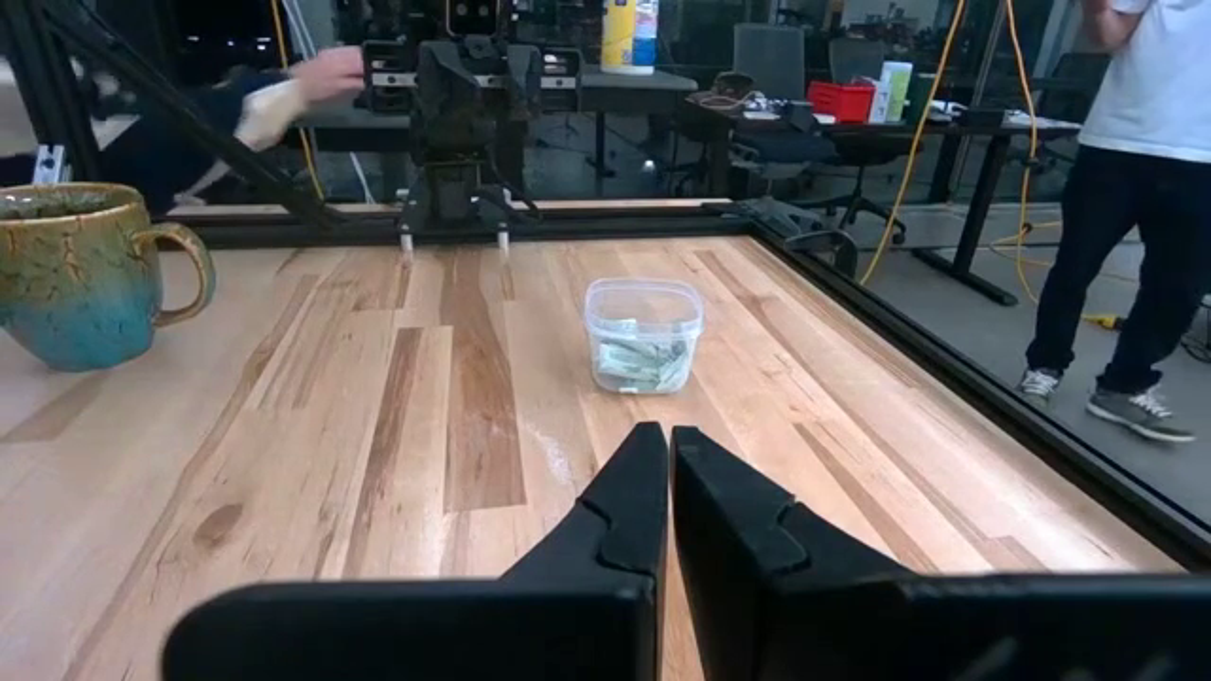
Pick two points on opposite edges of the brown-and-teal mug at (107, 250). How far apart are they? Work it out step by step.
True span ~ 12.8 cm
Opposite edges: (107, 184), (107, 367)
Apparent span = 367 - 184 = 183 px
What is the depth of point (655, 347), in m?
0.409
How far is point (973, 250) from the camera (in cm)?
304.9
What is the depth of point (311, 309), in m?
0.532
